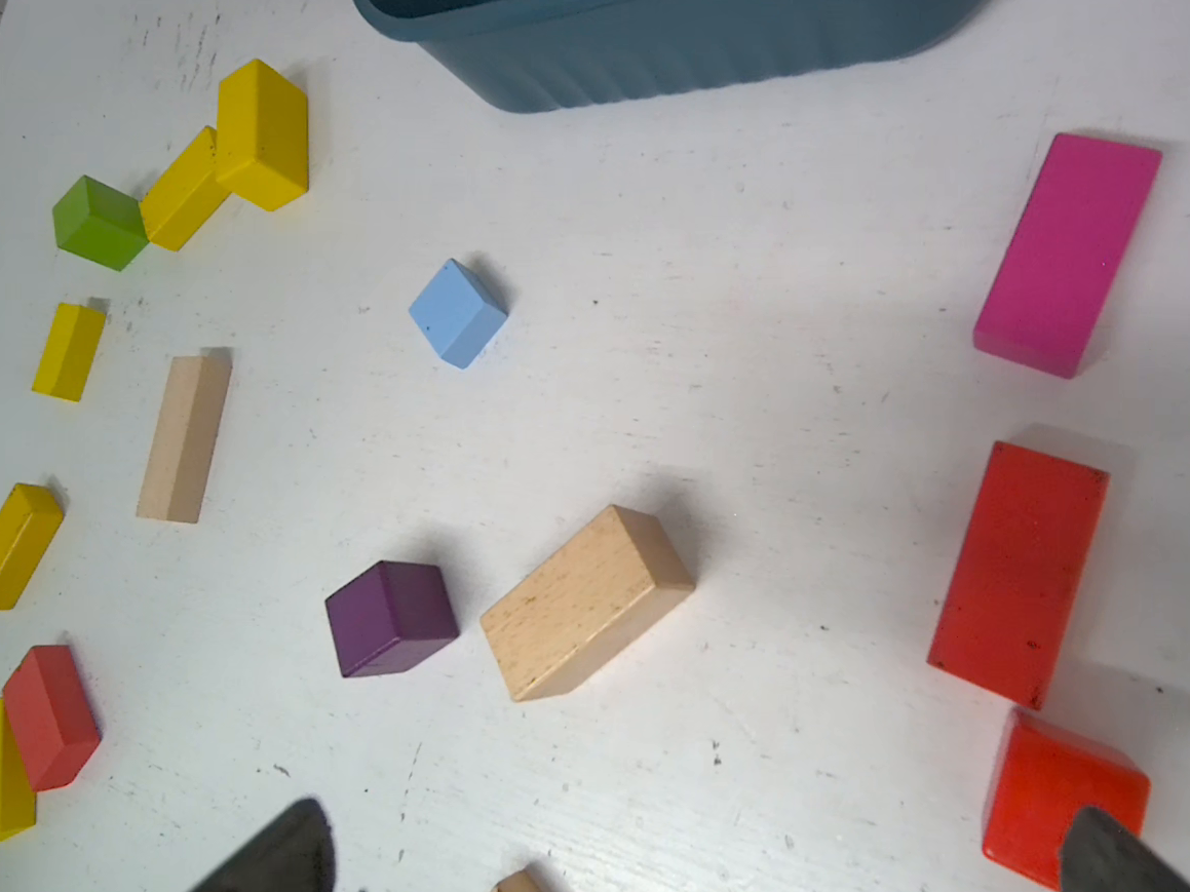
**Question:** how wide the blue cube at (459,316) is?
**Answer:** Around 3.4 centimetres.

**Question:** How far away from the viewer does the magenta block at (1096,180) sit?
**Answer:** Around 19.2 centimetres.

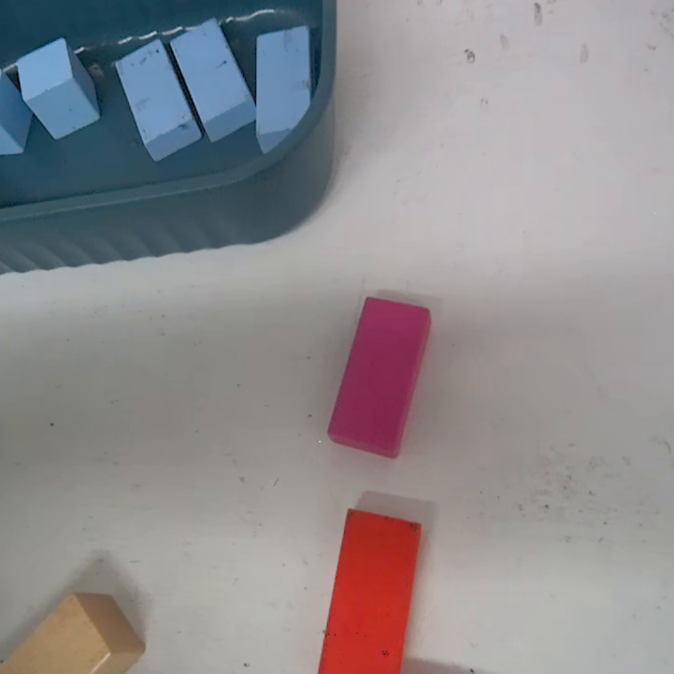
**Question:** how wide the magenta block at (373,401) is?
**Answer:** Around 3.0 centimetres.

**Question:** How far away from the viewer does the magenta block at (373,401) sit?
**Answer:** Around 26.2 centimetres.

